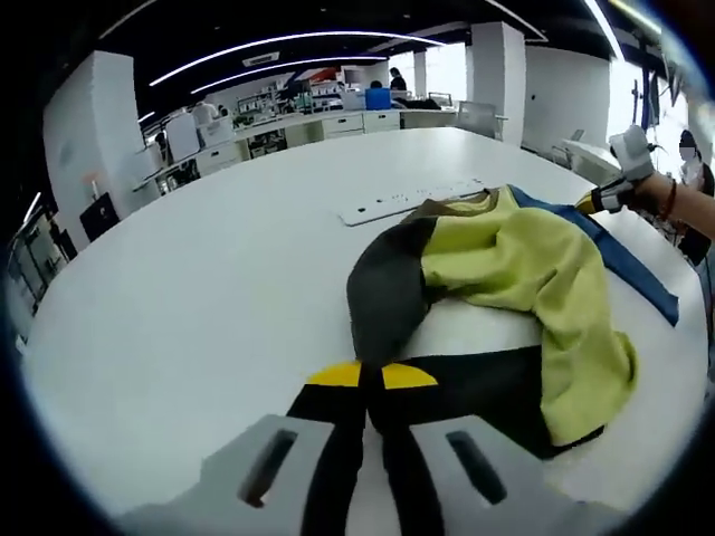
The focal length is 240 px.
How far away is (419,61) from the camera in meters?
4.332

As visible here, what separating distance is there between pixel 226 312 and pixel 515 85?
4.870 metres

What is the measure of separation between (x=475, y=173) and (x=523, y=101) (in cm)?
460.1

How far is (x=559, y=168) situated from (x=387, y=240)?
2.451 feet

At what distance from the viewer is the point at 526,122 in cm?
346.2

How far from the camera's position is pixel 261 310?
7.60 inches

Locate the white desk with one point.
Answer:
[169,335]

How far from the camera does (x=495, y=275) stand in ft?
0.568

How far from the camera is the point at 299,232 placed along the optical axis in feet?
0.939

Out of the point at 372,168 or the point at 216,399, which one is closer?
the point at 216,399

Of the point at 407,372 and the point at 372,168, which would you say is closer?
the point at 407,372

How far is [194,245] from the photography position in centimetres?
29.2

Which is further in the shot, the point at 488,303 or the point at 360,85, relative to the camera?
the point at 360,85

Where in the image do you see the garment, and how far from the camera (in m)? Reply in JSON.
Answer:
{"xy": [525, 269], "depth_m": 0.166}

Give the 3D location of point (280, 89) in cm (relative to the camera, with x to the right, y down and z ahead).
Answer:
(-227.6, -450.7, 465.3)

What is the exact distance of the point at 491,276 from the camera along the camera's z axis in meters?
0.174

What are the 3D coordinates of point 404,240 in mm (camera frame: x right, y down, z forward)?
(29, -17, 184)

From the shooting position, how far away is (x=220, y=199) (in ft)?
1.386

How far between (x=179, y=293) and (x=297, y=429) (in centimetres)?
25.9
